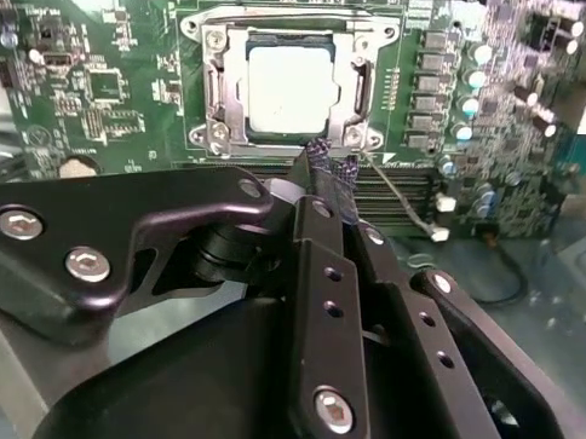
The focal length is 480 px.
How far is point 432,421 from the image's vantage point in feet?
0.238

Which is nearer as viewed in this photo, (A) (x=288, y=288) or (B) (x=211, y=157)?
(A) (x=288, y=288)

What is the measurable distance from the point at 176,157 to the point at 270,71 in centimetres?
7.2

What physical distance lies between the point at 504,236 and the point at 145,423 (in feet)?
0.911

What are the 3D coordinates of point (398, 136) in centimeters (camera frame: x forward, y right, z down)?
(25.6, 5.6, -4.4)

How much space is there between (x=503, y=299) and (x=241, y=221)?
19.1 centimetres

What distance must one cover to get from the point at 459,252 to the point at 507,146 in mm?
66

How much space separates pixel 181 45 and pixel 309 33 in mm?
62

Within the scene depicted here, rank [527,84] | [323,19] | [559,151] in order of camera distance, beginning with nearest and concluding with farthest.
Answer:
1. [323,19]
2. [527,84]
3. [559,151]

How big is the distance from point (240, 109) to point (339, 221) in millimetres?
136

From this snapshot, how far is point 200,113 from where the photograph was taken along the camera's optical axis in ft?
0.806

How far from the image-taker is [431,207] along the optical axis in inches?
10.64

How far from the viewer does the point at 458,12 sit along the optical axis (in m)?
0.223

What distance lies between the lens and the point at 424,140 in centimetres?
25.2

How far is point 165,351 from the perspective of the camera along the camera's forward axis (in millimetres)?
69

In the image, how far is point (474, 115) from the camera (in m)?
0.251

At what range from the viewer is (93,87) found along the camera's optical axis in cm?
23.7

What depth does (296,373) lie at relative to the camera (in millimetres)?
66

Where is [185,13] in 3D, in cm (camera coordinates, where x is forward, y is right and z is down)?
(21.9, -5.0, -9.6)

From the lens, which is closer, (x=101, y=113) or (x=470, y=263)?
(x=101, y=113)

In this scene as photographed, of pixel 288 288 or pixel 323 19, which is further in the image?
pixel 323 19

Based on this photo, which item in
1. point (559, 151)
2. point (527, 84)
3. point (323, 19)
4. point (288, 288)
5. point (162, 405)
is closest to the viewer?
point (162, 405)

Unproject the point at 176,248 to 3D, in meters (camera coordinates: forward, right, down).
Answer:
(0.108, -0.026, 0.006)
